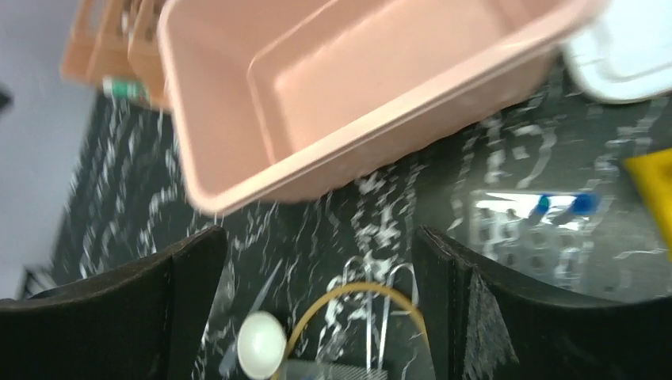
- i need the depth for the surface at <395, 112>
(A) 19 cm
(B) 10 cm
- A
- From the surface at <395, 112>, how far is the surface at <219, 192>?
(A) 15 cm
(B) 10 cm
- A
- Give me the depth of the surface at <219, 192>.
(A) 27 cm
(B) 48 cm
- A
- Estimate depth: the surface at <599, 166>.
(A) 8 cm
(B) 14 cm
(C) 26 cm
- C
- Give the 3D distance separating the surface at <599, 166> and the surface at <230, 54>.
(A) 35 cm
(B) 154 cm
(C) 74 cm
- A
